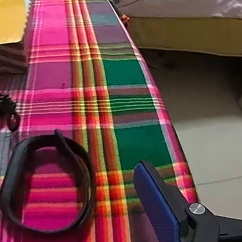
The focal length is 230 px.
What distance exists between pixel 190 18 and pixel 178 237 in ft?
2.365

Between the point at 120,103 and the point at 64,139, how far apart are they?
64mm

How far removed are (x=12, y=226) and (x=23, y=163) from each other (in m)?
0.040

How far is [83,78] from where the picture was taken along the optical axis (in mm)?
194

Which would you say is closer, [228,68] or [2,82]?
[2,82]

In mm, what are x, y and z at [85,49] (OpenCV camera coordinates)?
(-34, -73, 220)

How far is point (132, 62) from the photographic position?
218 millimetres

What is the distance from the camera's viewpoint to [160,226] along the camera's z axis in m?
0.087

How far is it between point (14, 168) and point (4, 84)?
93 millimetres

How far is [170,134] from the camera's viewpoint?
0.564ft

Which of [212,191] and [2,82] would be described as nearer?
[2,82]

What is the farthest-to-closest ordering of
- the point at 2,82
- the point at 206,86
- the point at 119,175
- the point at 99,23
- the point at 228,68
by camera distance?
the point at 228,68 → the point at 206,86 → the point at 99,23 → the point at 2,82 → the point at 119,175

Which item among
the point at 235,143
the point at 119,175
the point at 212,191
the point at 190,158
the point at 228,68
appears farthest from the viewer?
the point at 228,68

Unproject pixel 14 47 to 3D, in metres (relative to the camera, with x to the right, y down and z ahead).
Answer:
(-0.085, -0.061, 0.162)

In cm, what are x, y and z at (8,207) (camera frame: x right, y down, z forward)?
(-5.8, 4.8, 10.4)

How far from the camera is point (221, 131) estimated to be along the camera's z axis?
0.860 meters

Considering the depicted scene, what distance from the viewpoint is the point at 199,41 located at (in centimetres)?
72.6

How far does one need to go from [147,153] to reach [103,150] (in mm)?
31

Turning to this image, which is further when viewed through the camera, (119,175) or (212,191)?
(212,191)

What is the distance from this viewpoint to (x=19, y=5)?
267 millimetres

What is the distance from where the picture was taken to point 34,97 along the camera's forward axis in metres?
0.172

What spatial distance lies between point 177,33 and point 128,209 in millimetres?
679

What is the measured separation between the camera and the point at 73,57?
0.688 ft
